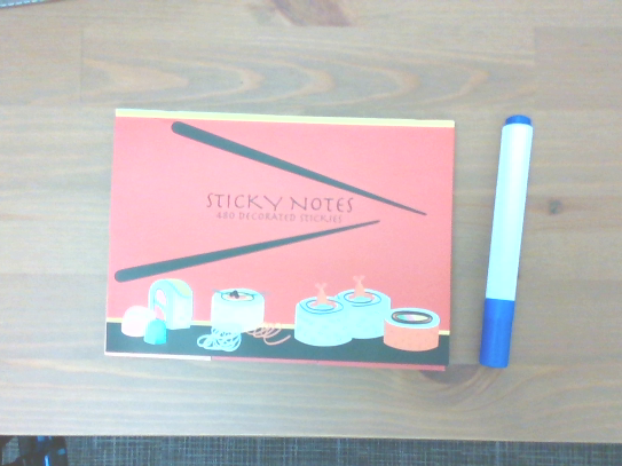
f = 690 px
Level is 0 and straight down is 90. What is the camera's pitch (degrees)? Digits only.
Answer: 85
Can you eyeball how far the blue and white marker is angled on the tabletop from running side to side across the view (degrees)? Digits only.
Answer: 84
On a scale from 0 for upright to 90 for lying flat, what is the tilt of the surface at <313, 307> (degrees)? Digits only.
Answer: 86
